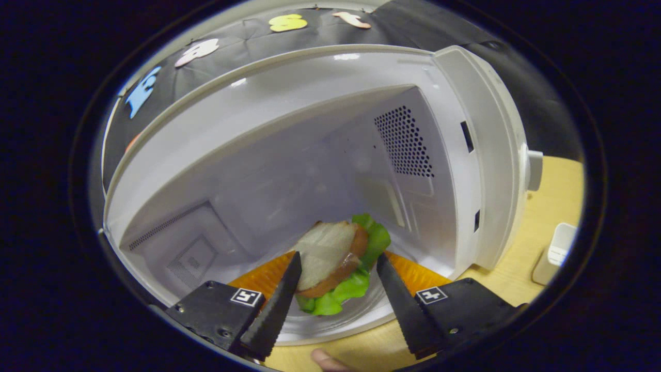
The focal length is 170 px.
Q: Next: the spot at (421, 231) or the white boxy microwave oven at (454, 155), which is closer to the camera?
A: The white boxy microwave oven at (454, 155)
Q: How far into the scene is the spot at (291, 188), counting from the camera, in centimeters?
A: 27.4 centimeters
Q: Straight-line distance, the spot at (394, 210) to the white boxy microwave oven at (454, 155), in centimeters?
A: 11.9 centimeters
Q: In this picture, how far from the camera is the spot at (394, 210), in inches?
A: 7.4 inches
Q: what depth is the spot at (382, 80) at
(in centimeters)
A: 6.1 centimeters
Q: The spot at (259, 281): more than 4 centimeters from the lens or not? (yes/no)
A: Yes
